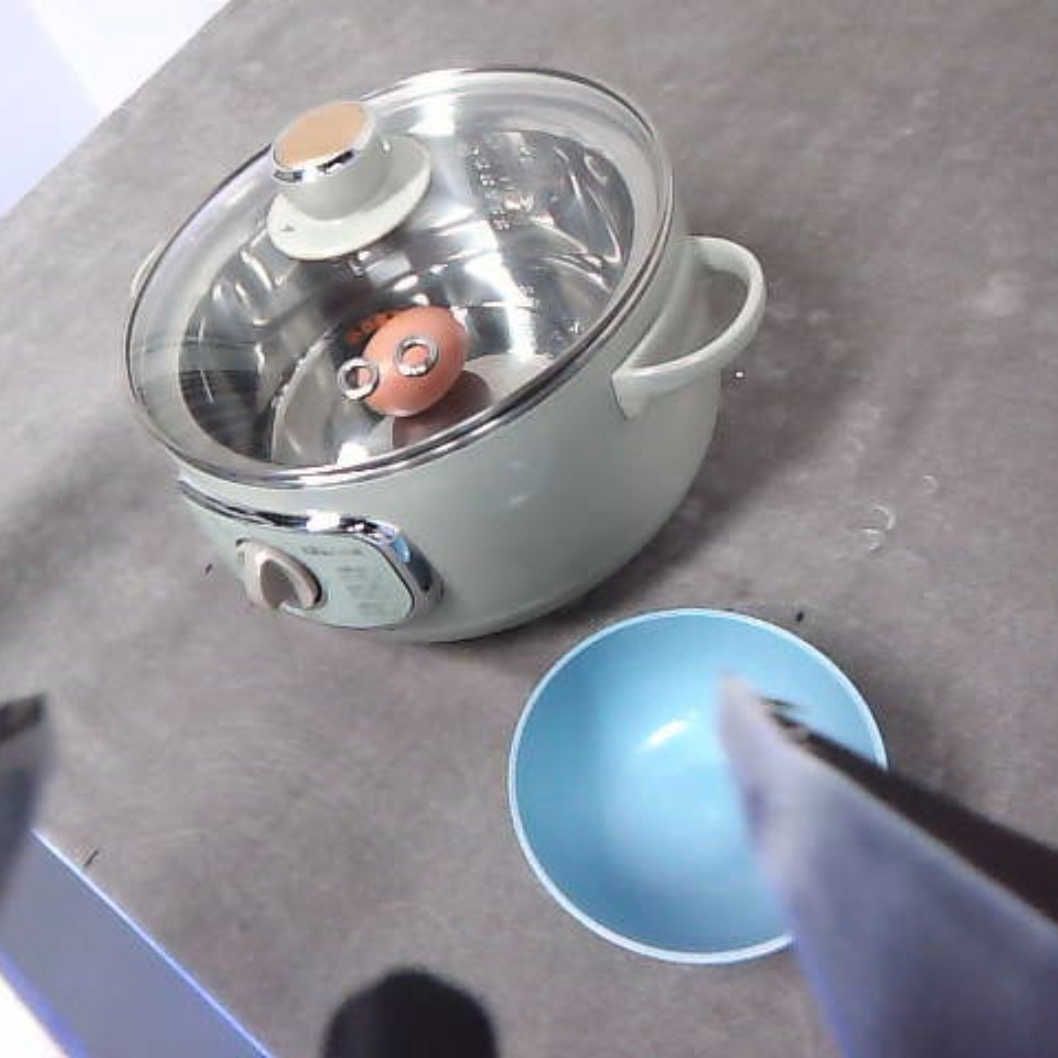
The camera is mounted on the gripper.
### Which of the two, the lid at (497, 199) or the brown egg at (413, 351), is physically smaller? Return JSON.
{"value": "brown egg"}

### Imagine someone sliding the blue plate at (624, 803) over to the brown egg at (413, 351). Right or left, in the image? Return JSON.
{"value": "left"}

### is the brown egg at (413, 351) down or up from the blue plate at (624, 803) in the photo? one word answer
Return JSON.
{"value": "up"}

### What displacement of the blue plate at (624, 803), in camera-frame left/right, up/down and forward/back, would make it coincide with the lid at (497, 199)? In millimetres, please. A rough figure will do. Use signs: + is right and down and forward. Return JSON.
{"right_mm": -38, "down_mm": -254, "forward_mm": 93}

